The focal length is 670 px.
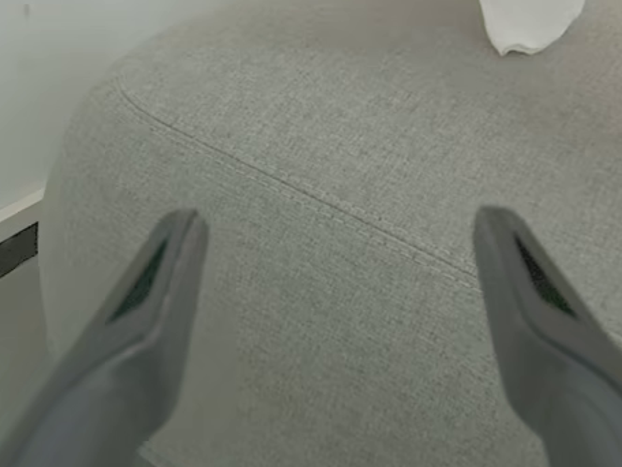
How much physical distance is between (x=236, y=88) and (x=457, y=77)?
0.12 m

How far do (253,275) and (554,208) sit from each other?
13.8 cm

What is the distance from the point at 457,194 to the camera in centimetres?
29.5

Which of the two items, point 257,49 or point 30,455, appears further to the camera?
point 257,49

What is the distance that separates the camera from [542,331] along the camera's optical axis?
0.09m

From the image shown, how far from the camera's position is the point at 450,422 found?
280mm

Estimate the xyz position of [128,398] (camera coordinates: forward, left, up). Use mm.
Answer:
(81, 21, -19)

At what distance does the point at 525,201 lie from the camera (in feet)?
0.96

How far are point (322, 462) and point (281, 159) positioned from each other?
145mm

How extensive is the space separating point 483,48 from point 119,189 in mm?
215

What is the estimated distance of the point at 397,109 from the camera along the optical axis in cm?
32.6

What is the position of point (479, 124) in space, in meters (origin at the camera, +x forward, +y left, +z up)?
(0.320, -0.083, 0.053)

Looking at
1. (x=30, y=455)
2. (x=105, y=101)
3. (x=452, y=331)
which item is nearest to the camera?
(x=30, y=455)

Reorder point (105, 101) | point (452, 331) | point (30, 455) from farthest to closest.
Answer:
point (105, 101) > point (452, 331) > point (30, 455)

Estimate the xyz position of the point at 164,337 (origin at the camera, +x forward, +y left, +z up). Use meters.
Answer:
(0.086, 0.018, -0.013)

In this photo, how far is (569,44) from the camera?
38.1cm

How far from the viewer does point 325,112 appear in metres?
0.33

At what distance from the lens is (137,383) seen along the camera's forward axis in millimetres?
82

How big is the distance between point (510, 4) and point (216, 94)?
6.56 inches

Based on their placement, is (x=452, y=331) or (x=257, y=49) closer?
(x=452, y=331)

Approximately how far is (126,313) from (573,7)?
1.115 feet

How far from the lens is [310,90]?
33.6 centimetres
